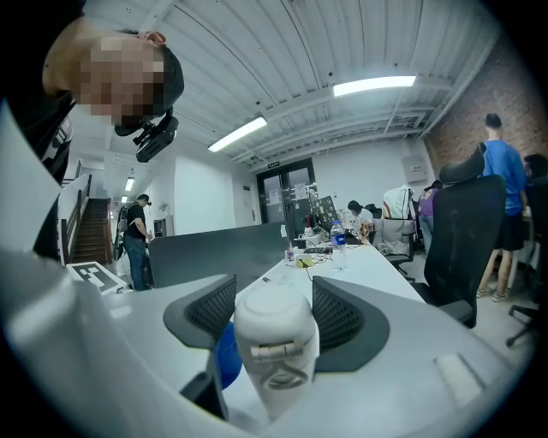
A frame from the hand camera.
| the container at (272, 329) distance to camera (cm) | 6.9 |
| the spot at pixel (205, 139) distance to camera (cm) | 233.8 |
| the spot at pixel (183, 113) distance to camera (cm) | 153.7 |
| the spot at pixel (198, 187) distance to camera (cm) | 234.2 |
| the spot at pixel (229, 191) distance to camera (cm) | 312.8 |
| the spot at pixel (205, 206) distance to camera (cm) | 247.2 |
